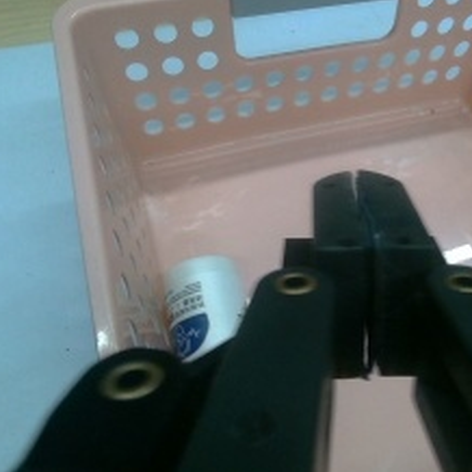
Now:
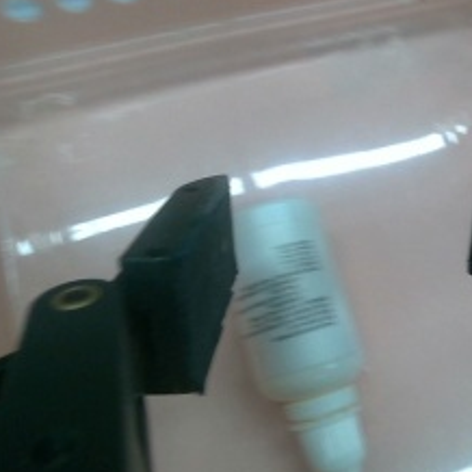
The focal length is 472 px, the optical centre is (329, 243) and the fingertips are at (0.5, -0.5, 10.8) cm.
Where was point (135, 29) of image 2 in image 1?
[245, 134]
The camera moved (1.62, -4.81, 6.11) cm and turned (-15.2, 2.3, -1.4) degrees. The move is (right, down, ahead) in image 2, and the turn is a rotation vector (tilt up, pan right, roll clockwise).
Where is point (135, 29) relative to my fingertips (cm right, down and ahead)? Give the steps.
In image 1: (245, 134)
Lens distortion: small
Corrected for the turn = (245, 134) rotated by (15.2, -2.3, 1.4) degrees = (220, -14)
Disparity in x = 220 − 135 = 85 px
Pixels from centre = 220 − 329 = -109 px
Depth = (focal length × move right − pixels from centre × move ahead) / disparity = (472 × 1.62 − (-109) × 6.11) / 85 = (764.64 − (-665.99)) / 85 = 1430.63 / 85 = 16.8 cm
Right of the camera = (x − centre x) × depth / focal length = (135 − 329) × 16.8 / 472 = -6.9 cm
Down from the camera = (y − centre y) × depth / focal length = (29 − 243) × 16.8 / 472 = -7.6 cm
Offset = (right, down, depth) − fingertips = (-6.9, -7.6, 16.8) − (0.5, -0.5, 10.8) = (-7.4, -7.1, 6.0) cm
Between the fingers? no
